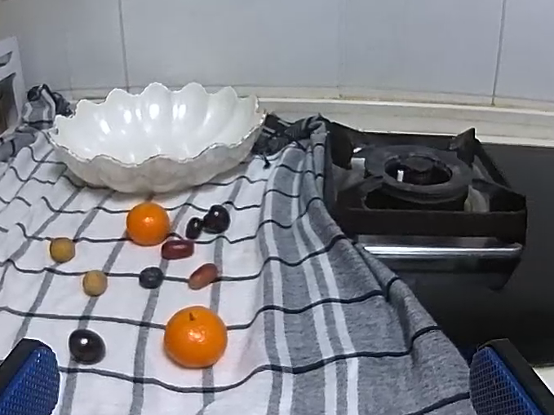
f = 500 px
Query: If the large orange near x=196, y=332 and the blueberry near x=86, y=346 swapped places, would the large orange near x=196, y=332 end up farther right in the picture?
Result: No.
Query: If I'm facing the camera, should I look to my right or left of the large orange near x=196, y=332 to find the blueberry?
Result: Right.
